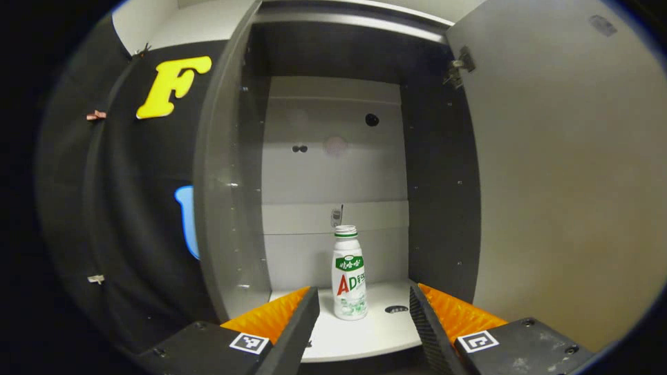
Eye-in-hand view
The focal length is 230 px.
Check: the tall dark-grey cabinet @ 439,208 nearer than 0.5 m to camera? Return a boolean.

true

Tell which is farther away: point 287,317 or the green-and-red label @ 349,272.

The green-and-red label @ 349,272 is more distant.

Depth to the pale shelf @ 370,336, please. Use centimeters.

28.1 cm or so.

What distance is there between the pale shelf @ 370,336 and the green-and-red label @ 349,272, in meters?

~0.137 m

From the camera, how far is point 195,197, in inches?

Its depth is about 7.8 in.

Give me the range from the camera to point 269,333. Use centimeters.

8.8 cm or so.

